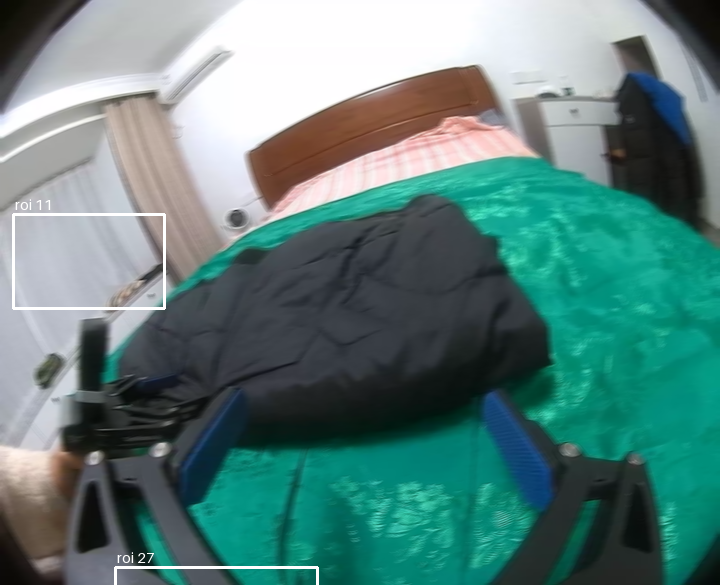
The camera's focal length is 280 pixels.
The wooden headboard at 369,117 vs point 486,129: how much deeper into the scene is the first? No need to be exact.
1 foot
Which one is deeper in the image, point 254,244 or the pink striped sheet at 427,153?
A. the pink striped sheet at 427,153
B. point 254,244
A. the pink striped sheet at 427,153
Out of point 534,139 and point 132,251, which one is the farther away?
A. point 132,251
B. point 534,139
A. point 132,251
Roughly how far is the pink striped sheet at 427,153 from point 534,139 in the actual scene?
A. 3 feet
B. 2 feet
A. 3 feet
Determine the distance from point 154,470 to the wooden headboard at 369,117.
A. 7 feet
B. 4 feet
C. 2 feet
A. 7 feet
